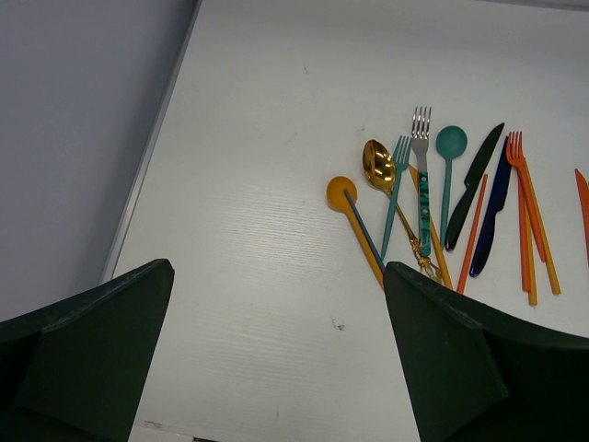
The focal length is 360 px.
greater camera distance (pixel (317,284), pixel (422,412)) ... pixel (317,284)
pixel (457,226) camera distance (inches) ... 17.9
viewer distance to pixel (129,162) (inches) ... 20.0
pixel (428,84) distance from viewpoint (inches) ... 21.0
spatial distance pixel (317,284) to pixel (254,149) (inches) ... 8.1
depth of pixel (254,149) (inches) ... 19.8
